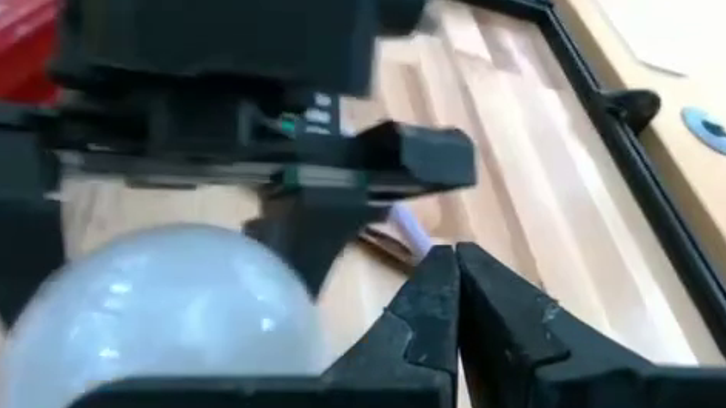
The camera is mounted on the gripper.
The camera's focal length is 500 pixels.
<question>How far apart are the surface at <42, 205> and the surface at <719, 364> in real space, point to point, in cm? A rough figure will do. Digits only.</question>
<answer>41</answer>
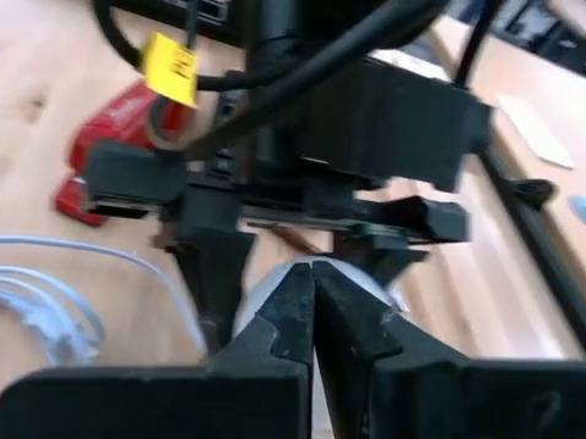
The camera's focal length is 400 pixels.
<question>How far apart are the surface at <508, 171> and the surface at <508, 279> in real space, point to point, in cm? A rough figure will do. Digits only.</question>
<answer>19</answer>
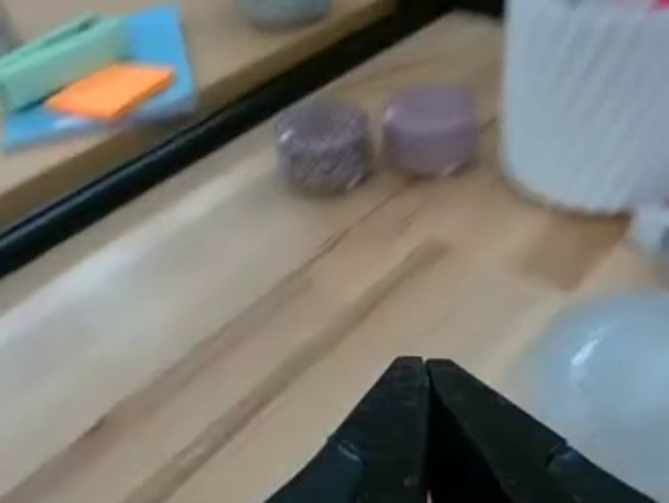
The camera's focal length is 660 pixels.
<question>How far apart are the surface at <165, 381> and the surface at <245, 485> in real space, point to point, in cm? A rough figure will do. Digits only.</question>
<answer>7</answer>
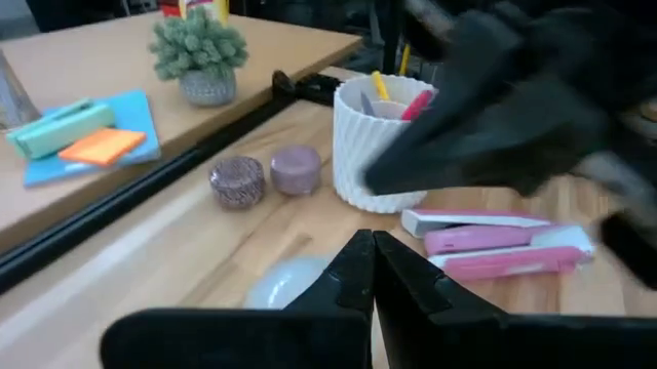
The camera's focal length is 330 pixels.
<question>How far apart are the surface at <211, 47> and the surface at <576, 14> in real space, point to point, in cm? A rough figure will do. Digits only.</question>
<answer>48</answer>
